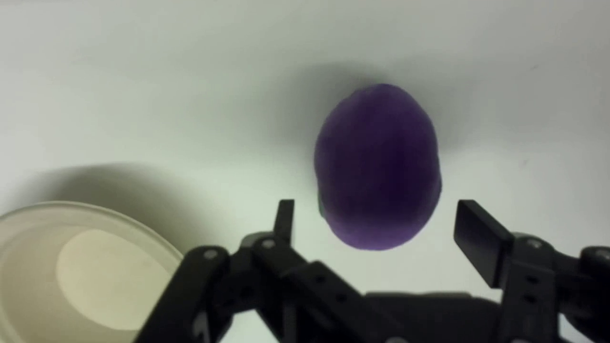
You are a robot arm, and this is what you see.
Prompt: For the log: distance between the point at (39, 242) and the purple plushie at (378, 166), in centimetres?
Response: They're about 22.8 centimetres apart.

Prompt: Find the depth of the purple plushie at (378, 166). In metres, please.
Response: It's roughly 0.152 metres from the lens.

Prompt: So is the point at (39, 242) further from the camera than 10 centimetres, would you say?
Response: Yes.

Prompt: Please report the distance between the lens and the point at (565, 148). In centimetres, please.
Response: Roughly 21.5 centimetres.

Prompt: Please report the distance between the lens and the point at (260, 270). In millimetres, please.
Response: About 112 millimetres from the camera.

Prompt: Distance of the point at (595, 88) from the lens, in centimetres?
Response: That's 20.1 centimetres.

